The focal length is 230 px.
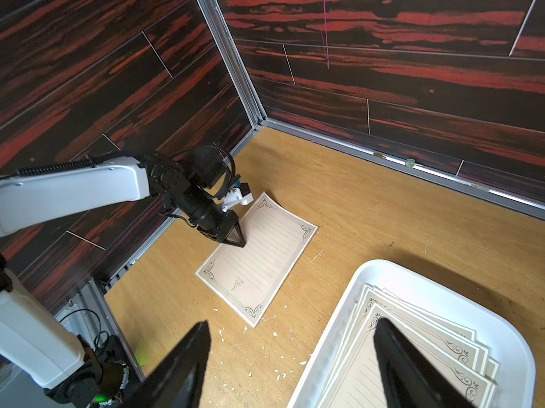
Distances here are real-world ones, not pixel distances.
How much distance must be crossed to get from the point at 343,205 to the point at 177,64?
58.4 cm

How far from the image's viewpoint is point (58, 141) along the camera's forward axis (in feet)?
1.783

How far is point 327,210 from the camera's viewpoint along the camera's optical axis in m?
0.575

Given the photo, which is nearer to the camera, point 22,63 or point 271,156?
point 22,63

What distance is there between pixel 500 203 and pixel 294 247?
17.51 inches

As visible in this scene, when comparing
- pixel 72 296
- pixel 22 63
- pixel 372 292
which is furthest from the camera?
pixel 72 296

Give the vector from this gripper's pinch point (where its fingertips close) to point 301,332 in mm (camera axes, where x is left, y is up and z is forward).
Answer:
(-54, -187, 356)

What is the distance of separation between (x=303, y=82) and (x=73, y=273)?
812 mm

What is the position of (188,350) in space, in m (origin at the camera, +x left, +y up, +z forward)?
(0.031, -0.052, 0.089)

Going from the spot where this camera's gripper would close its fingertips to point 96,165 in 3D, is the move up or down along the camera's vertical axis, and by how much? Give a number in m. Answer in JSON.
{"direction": "up", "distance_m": 0.101}

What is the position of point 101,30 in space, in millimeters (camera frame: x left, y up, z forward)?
(373, 354, 522)

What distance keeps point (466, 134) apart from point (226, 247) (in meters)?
0.588

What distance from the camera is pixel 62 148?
55.4cm

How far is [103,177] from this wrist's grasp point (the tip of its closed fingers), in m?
0.358

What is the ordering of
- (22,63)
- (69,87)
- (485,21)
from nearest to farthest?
(485,21) < (22,63) < (69,87)

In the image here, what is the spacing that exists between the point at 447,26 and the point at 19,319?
73.1 cm

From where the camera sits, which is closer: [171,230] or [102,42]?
[102,42]

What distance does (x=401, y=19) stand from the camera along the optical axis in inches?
14.41

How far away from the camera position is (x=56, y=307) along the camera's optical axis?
681mm

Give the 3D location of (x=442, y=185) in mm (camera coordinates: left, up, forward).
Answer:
(-397, 41, 508)

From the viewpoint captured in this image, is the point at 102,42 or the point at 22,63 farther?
the point at 102,42

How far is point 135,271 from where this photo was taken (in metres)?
0.679

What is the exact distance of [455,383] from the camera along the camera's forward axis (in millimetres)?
60

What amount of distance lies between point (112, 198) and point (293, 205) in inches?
15.60

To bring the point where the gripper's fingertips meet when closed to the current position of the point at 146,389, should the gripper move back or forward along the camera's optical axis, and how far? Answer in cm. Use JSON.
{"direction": "back", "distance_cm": 2.7}

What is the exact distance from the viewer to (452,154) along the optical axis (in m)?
0.473

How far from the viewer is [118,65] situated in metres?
0.564
